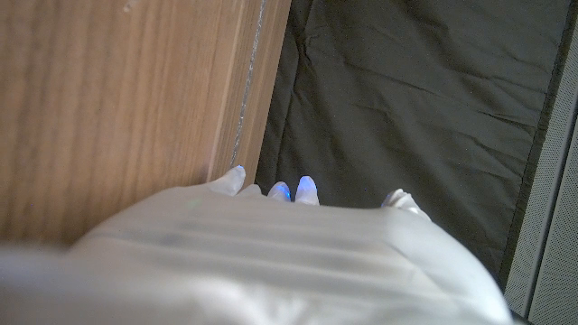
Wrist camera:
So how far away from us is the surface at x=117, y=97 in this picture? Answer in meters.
0.089
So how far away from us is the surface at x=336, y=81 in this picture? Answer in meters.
0.551
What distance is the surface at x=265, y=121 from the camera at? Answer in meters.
0.528
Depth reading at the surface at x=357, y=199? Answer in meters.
0.569
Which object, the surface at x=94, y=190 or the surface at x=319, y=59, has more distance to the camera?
surface at x=319, y=59
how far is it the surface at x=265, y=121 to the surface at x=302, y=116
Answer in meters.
0.102
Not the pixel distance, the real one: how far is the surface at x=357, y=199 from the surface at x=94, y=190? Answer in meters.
0.557
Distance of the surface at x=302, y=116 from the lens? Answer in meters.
0.550
